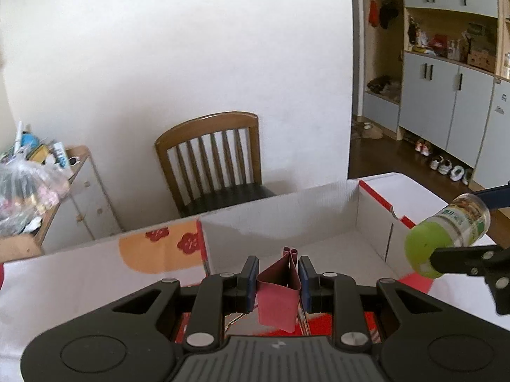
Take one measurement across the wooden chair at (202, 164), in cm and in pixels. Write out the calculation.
True span ≈ 44.1 cm
Edge pixels: (163, 174), (260, 151)
Apparent span = sqrt((260 - 163)^2 + (174 - 151)^2) = 100 px
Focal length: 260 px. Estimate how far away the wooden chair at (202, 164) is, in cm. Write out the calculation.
Depth = focal length * true span / apparent span = 260 * 44.1 / 100 = 114.7 cm
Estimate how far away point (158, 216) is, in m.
1.22
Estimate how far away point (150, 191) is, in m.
1.14
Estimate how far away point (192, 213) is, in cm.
110.0
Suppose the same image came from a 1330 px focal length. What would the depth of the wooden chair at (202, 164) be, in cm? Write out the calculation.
Depth = focal length * true span / apparent span = 1330 * 44.1 / 100 = 586.5 cm
